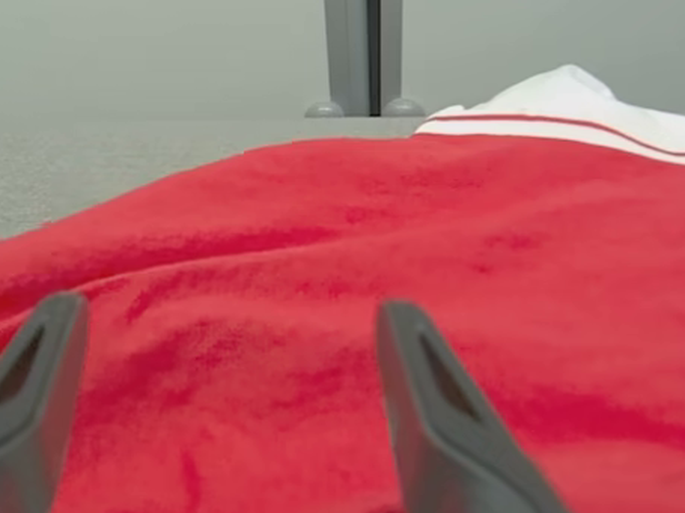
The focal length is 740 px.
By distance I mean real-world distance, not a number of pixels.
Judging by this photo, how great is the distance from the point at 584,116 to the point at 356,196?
112mm

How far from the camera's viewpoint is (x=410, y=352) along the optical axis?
0.097 metres

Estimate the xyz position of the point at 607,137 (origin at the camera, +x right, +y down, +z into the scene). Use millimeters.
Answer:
(105, -48, 312)

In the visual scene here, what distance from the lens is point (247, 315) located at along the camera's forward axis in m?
0.215

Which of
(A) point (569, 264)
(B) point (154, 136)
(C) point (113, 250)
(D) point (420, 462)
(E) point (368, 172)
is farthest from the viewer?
(B) point (154, 136)

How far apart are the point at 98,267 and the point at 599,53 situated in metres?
0.523

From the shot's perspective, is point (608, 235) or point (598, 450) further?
point (608, 235)

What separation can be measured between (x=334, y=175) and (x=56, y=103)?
0.531 meters

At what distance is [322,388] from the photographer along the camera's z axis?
21.0 cm

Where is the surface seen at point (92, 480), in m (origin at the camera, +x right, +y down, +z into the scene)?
(-0.067, 0.060, 0.188)

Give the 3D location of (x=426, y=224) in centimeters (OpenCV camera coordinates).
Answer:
(2.9, -1.1, 26.8)

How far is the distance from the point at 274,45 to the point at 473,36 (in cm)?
16.9

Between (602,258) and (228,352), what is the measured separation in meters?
0.130

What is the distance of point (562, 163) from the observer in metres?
0.300

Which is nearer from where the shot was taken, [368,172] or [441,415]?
[441,415]

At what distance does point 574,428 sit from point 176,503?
0.346 feet

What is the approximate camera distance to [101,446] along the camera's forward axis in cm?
19.4

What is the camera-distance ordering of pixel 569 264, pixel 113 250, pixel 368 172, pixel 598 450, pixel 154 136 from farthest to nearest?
pixel 154 136
pixel 368 172
pixel 569 264
pixel 113 250
pixel 598 450

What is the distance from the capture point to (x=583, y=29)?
619 millimetres

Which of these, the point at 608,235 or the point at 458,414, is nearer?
the point at 458,414

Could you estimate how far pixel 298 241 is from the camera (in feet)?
0.834

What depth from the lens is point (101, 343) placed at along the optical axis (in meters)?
0.202

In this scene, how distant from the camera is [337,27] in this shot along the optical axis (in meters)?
0.645
